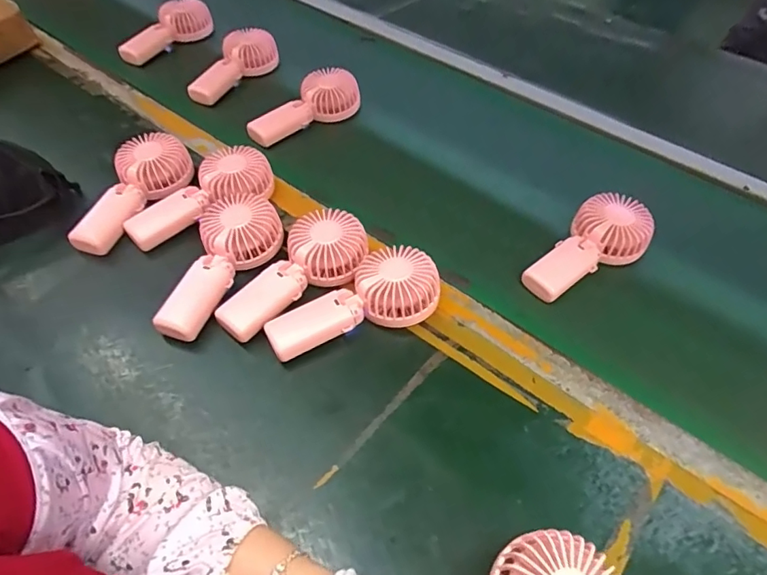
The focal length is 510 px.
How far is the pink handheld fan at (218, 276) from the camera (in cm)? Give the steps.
Edge pixels: (270, 203), (153, 325)
Physical size ≈ 18.3 cm
Size in pixels = sqrt((270 - 153)^2 + (325 - 203)^2) = 169 px
Depth = focal length * physical size / size in pixels = 510 * 18.3 / 169 = 55.2 cm
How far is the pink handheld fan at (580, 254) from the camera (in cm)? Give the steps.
Edge pixels: (637, 200), (547, 302)
Physical size ≈ 15.8 cm
Size in pixels = sqrt((637 - 547)^2 + (302 - 200)^2) = 136 px
Depth = focal length * physical size / size in pixels = 510 * 15.8 / 136 = 59.2 cm
